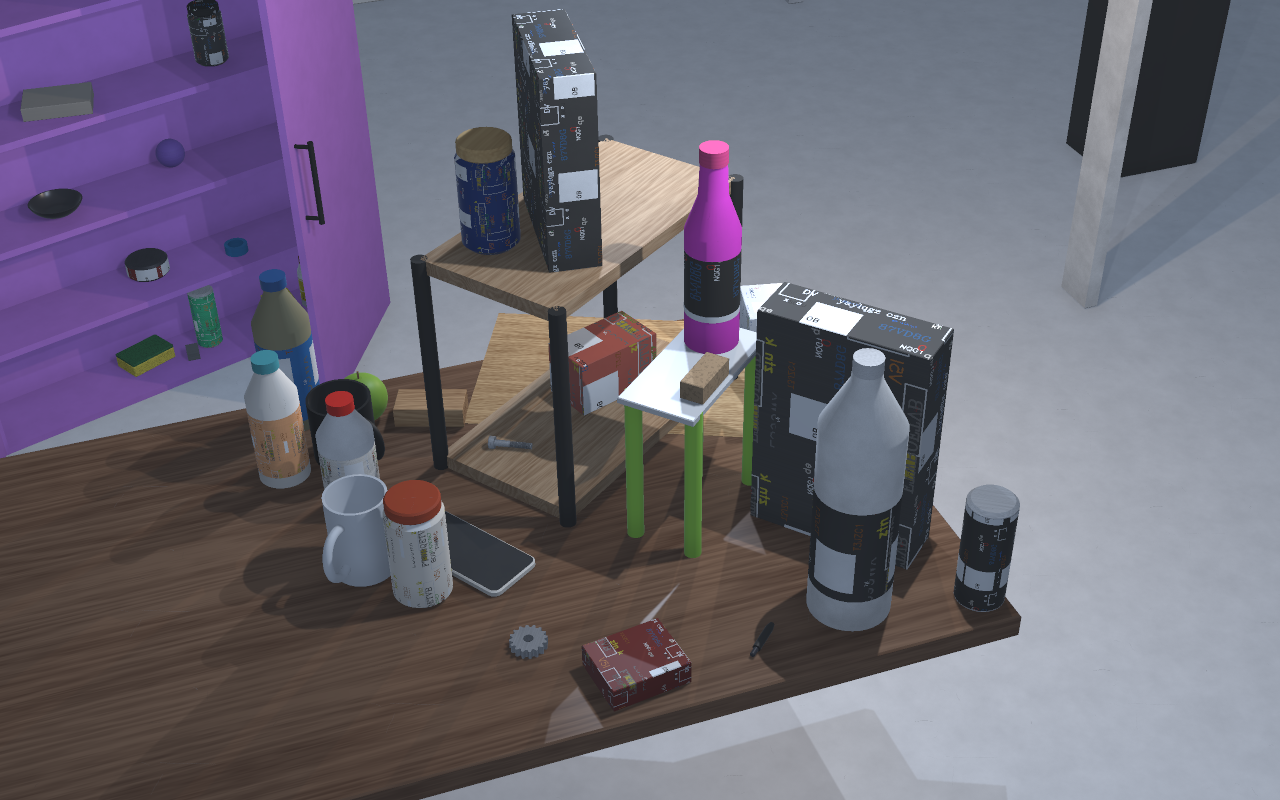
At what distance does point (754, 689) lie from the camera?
5.164 feet

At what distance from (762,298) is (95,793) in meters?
0.989

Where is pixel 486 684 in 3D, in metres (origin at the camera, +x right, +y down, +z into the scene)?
(-0.153, 0.283, 1.582)

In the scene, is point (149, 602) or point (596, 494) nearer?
point (149, 602)

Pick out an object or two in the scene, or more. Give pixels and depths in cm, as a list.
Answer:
- box [636,664]: 156.2 cm

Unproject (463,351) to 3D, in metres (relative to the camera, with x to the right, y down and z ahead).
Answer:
(-0.376, -0.103, 3.394)

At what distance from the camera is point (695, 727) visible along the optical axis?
8.274ft

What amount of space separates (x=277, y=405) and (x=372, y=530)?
211mm

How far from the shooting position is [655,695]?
1565 millimetres

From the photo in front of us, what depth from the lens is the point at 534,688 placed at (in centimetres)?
157.7

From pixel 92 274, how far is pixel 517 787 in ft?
4.906

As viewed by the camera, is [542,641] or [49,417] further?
[49,417]

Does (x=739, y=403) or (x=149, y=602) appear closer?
(x=149, y=602)

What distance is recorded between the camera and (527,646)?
1.610m

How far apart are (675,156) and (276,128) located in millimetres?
1157

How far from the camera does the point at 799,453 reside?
1700mm

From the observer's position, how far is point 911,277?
142.17 inches

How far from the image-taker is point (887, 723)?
2.523 meters
